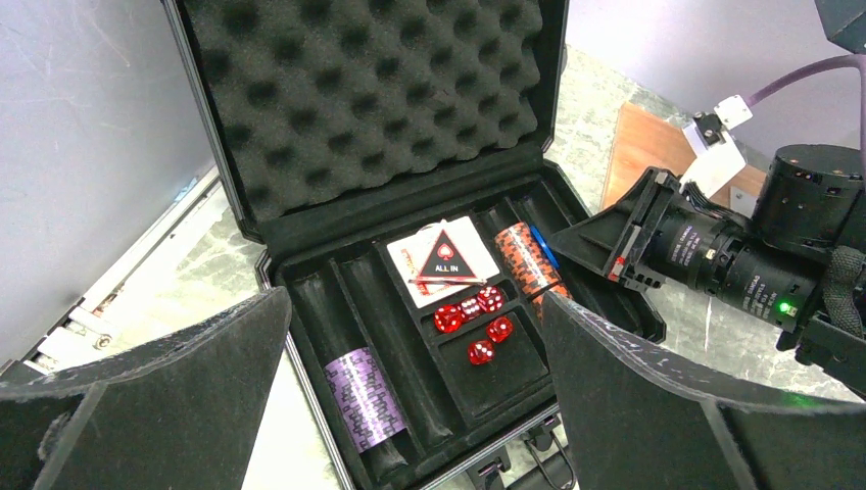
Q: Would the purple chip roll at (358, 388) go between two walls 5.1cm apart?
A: Yes
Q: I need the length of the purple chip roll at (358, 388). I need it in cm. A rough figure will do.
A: 7
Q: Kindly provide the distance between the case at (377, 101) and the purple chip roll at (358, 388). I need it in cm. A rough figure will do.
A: 23
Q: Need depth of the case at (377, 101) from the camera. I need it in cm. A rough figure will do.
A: 36
